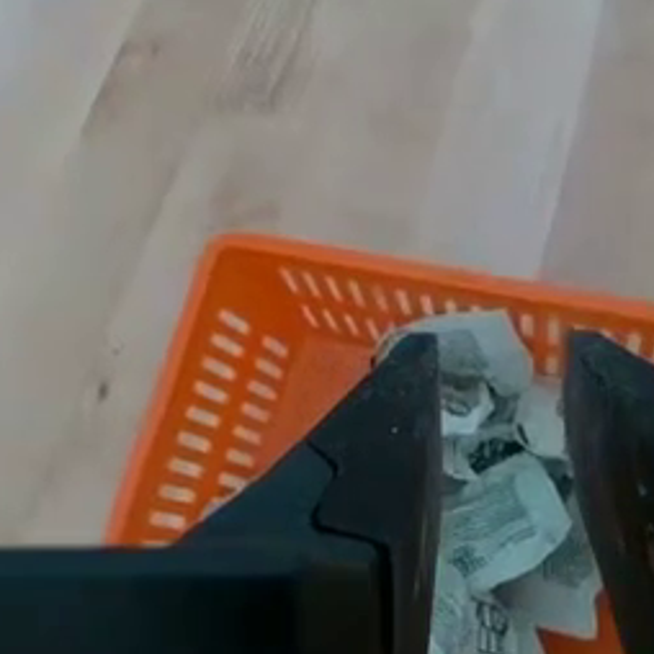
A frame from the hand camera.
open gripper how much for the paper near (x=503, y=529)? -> Probably around 33 mm.
